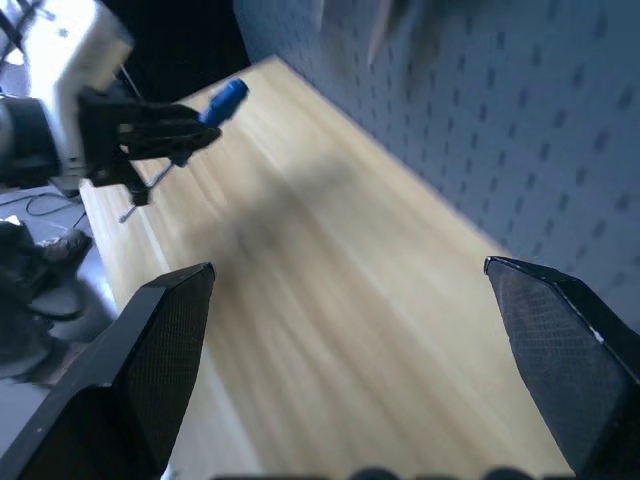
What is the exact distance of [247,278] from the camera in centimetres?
33.6

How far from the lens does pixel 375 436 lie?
0.255m

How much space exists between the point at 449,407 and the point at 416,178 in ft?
0.654

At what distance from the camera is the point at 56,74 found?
215 mm

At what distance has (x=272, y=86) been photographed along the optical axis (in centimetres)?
49.8

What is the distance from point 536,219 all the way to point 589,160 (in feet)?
0.203

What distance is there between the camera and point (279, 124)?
0.451 m

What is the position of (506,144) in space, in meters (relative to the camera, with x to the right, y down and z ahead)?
(0.119, -0.060, 0.246)

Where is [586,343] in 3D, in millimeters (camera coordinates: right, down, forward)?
(47, 18, 67)

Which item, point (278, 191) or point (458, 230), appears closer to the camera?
point (458, 230)

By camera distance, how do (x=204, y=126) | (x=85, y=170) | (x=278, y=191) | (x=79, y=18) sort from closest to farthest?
(x=79, y=18), (x=85, y=170), (x=204, y=126), (x=278, y=191)

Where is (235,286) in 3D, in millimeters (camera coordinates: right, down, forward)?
(-68, 39, 333)

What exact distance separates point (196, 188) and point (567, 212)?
1.073 ft

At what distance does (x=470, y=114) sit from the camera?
259 mm

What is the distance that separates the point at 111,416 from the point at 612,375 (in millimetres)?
80

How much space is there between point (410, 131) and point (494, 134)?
0.311 feet

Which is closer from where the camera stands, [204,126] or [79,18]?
[79,18]

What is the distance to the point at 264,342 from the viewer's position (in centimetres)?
30.1

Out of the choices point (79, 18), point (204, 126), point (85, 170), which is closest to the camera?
point (79, 18)

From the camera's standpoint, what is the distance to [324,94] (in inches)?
17.89

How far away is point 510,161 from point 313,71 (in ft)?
0.916

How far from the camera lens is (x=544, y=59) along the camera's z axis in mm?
194

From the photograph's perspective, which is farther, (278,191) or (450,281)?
(278,191)
